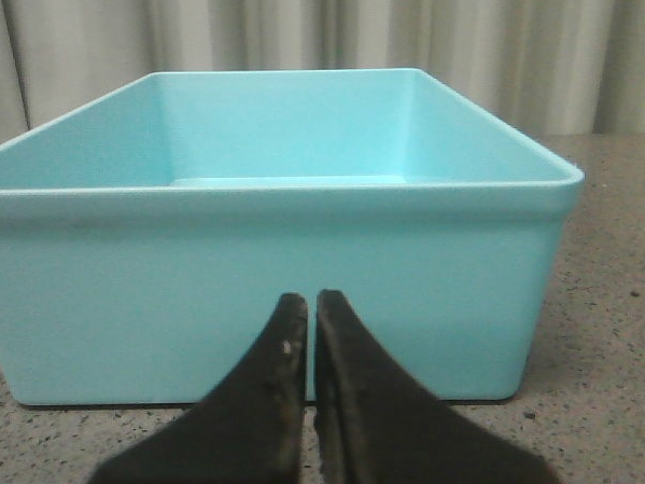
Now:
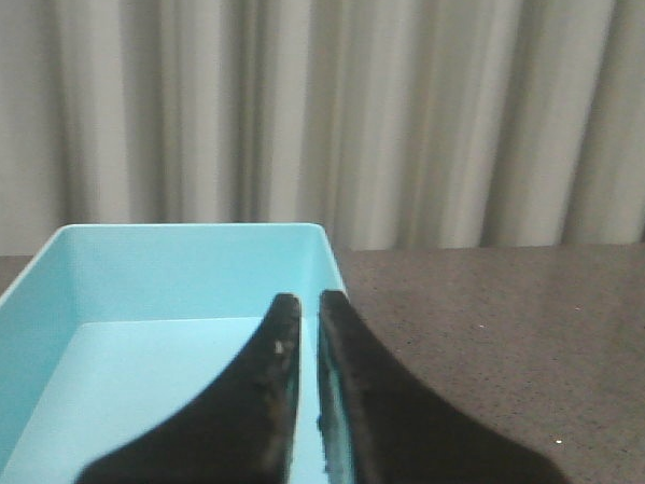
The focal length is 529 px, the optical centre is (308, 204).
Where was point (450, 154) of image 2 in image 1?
[559, 23]
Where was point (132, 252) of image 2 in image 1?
[221, 98]
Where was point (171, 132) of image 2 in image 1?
[254, 11]
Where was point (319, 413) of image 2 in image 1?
moved
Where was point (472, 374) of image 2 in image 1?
[599, 218]
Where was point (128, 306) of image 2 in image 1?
[217, 159]
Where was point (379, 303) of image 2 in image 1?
hidden
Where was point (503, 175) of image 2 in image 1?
[622, 46]
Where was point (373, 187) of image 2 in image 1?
[470, 62]
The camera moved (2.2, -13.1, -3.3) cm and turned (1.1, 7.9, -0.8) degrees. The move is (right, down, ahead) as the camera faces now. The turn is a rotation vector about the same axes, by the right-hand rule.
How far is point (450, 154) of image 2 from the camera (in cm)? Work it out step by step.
Same point in image 1: (559, 23)
Lens distortion: small
Corrected for the turn = (559, 23) rotated by (-1.1, -7.9, 0.8) degrees = (476, 46)
Parallax in y = 46 - 154 = -108 px
Pixels from centre = 46 - 204 = -158 px
Depth = (focal length * move down - pixels from centre * move ahead) / parallax = (529 * (-13.1) - (-158) * (-3.3)) / (-108) = (-6929.9 - 521.4) / (-108) = -7451.3 / (-108) = 69.0 cm
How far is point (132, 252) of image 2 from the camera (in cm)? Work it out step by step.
Same point in image 1: (221, 98)
Lens distortion: small
Corrected for the turn = (221, 98) rotated by (-1.1, -7.9, 0.8) degrees = (146, 103)
Parallax in y = 103 - 252 = -149 px
Pixels from centre = 103 - 204 = -101 px
Depth = (focal length * move down - pixels from centre * move ahead) / parallax = (529 * (-13.1) - (-101) * (-3.3)) / (-149) = (-6929.9 - 333.3) / (-149) = -7263.2 / (-149) = 48.7 cm
